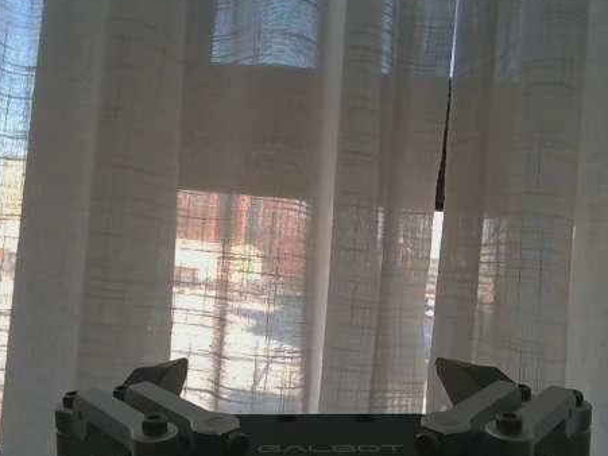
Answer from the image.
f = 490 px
distance from camera to the thin dark slit: 107.9 centimeters.
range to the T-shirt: No T-shirt in view.
